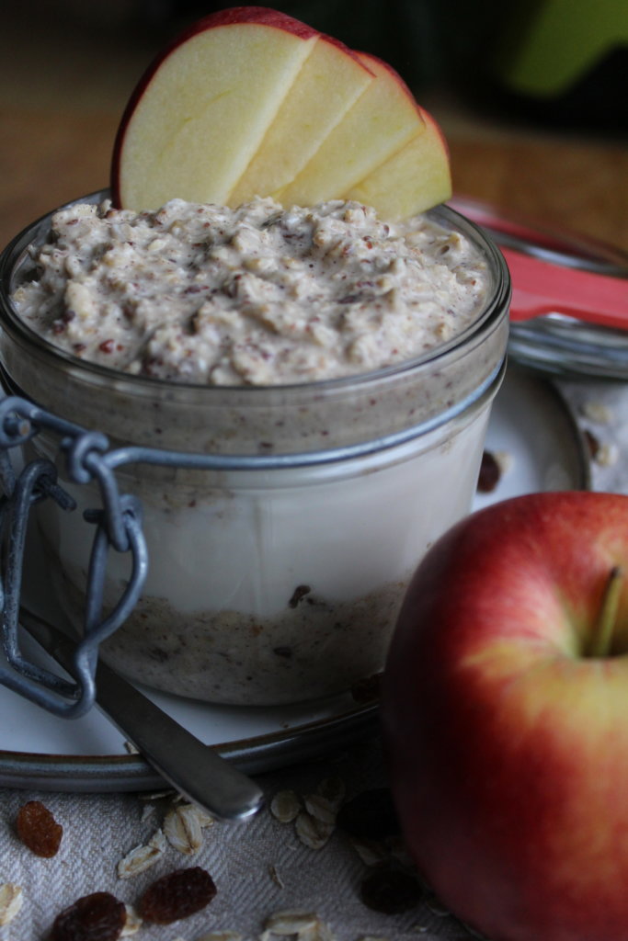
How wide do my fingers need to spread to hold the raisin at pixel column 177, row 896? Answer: approx. 7 mm
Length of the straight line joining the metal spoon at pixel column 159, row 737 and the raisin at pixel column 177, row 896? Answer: approx. 25 mm
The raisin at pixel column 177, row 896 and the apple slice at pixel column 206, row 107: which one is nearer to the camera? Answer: the raisin
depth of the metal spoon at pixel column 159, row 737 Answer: approx. 245 mm
